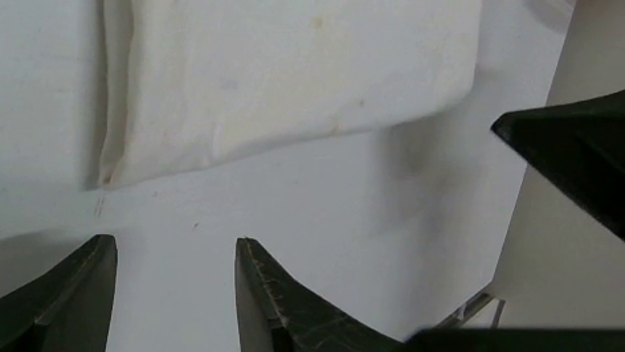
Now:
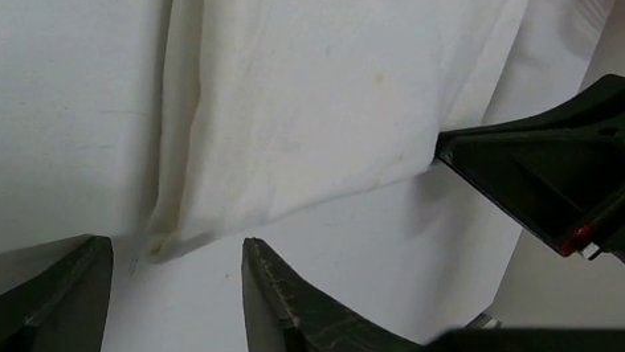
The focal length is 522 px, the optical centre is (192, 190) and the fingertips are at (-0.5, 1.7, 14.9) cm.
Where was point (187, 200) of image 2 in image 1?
[131, 127]
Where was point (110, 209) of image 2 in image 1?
[69, 150]
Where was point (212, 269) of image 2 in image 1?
[181, 217]
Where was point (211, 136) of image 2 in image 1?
[145, 63]
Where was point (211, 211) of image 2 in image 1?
[154, 136]
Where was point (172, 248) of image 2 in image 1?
[122, 172]
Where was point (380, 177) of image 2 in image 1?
[339, 123]
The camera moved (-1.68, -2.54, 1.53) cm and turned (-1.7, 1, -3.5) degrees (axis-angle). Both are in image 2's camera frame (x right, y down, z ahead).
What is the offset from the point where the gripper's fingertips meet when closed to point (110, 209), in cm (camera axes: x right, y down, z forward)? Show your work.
In image 1: (69, 150)
Lens distortion: small
Without the rotation = (69, 150) rotated by (1.7, -1, 3.5) degrees = (62, 126)
Disparity in y = 126 − 209 = -83 px
Pixels from centre = 126 − 190 = -64 px
Depth = (focal length × move down − pixels from centre × move ahead) / disparity = (522 × (-2.54) − (-64) × 1.53) / (-83) = (-1325.88 − (-97.92)) / (-83) = -1227.96 / (-83) = 14.8 cm
Right of the camera = (x − centre x) × depth / focal length = (110 − 192) × 14.8 / 522 = -2.3 cm
Down from the camera = (y − centre y) × depth / focal length = (209 − 190) × 14.8 / 522 = 0.5 cm
Offset = (right, down, depth) − fingertips = (-2.3, 0.5, 14.8) − (-0.5, 1.7, 14.9) = (-1.8, -1.2, -0.1) cm
Between the fingers? maybe
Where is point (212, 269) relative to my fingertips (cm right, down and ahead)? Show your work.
In image 1: (181, 217)
Lens distortion: small
Without the rotation = (181, 217) rotated by (1.7, -1, 3.5) degrees = (171, 201)
Disparity in y = 201 − 269 = -68 px
Pixels from centre = 201 − 190 = 11 px
Depth = (focal length × move down − pixels from centre × move ahead) / disparity = (522 × (-2.54) − 11 × 1.53) / (-68) = (-1325.88 − 16.83) / (-68) = -1342.71 / (-68) = 19.7 cm
Right of the camera = (x − centre x) × depth / focal length = (212 − 192) × 19.7 / 522 = 0.8 cm
Down from the camera = (y − centre y) × depth / focal length = (269 − 190) × 19.7 / 522 = 3.0 cm
Offset = (right, down, depth) − fingertips = (0.8, 3.0, 19.7) − (-0.5, 1.7, 14.9) = (1.3, 1.3, 4.8) cm
Between the fingers? no
